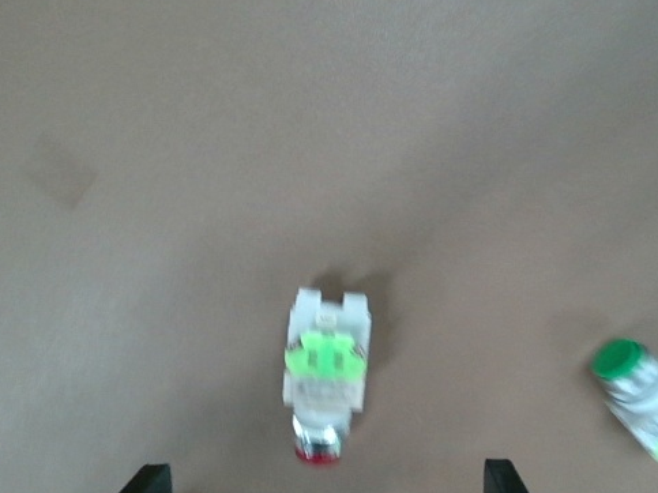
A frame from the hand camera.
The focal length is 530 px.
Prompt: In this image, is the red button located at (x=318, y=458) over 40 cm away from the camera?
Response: no

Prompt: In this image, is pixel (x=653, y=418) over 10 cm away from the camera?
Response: yes

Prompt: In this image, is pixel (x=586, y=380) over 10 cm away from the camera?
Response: yes

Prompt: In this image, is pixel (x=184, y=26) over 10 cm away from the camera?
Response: yes

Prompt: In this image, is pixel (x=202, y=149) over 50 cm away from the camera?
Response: no

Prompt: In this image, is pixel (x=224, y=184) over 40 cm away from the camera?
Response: no

